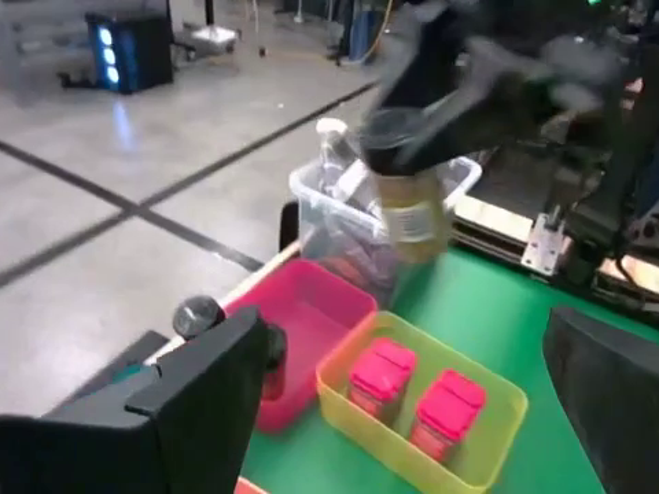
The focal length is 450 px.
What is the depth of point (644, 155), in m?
0.52
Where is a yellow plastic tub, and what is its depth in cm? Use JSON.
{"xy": [429, 474], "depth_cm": 40.5}
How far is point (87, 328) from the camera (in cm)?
151.7
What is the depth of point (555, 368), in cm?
9.9
